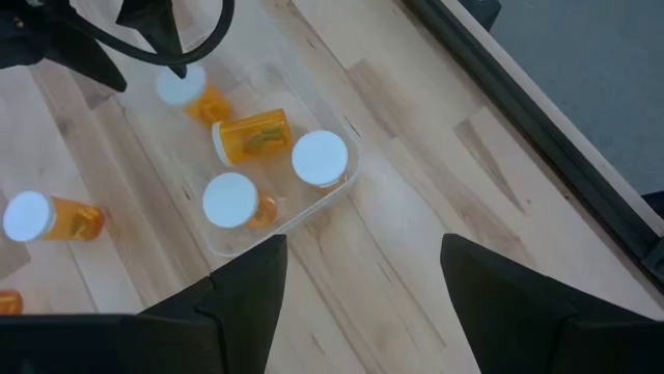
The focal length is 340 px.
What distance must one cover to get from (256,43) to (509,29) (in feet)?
3.956

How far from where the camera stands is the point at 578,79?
1169mm

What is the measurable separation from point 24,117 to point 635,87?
1.603m

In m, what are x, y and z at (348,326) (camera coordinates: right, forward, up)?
(0.013, 0.308, -0.126)

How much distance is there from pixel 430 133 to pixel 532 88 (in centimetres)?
10.5

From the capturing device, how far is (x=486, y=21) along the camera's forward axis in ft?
2.527

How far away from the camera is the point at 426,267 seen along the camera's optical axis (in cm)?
31.0

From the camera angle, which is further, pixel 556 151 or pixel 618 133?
pixel 618 133

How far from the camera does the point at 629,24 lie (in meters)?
1.183

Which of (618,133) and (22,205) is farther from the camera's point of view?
(618,133)

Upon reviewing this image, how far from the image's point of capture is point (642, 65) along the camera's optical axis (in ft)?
3.768

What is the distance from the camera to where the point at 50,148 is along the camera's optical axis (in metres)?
0.384

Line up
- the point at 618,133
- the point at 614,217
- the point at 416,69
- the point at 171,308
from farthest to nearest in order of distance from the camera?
the point at 618,133 → the point at 416,69 → the point at 614,217 → the point at 171,308

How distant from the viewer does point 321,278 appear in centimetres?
32.0

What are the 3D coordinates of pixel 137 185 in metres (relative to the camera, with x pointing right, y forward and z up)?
(-0.212, 0.361, 0.004)

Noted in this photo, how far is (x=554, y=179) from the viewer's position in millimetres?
311

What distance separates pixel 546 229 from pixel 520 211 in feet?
0.087
